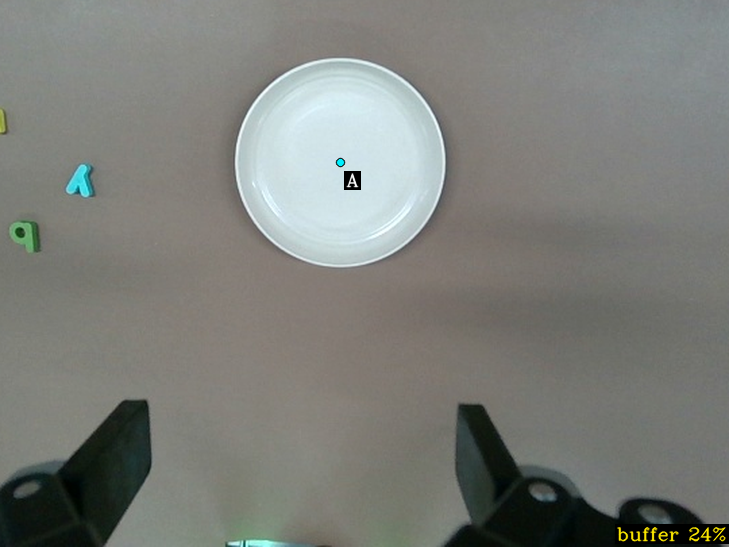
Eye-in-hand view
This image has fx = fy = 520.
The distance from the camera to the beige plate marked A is 512 millimeters.
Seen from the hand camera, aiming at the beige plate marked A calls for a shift up.
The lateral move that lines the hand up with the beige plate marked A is 13 millimeters right.
